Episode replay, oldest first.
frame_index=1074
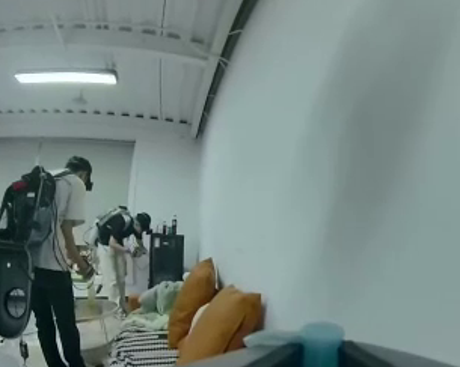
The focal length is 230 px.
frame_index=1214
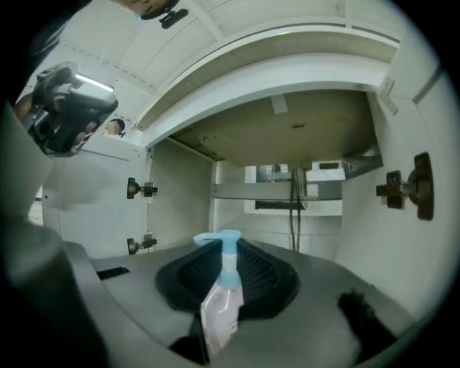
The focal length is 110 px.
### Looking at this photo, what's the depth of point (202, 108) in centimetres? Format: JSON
{"estimate_cm": 16.3}

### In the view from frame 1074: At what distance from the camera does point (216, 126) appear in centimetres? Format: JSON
{"estimate_cm": 222.7}

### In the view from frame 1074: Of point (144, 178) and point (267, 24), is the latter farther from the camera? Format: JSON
{"estimate": false}

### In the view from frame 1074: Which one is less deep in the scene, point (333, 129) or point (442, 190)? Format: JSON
{"estimate": "point (442, 190)"}

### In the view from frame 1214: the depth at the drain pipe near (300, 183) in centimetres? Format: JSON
{"estimate_cm": 29.5}

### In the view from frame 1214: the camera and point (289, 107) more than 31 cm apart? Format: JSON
{"estimate": false}

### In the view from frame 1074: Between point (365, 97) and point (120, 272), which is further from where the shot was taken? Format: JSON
{"estimate": "point (120, 272)"}

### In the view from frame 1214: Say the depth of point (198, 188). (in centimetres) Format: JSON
{"estimate_cm": 54.7}

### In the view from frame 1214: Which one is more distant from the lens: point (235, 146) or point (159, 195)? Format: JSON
{"estimate": "point (159, 195)"}

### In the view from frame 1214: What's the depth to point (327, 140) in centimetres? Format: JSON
{"estimate_cm": 19.0}

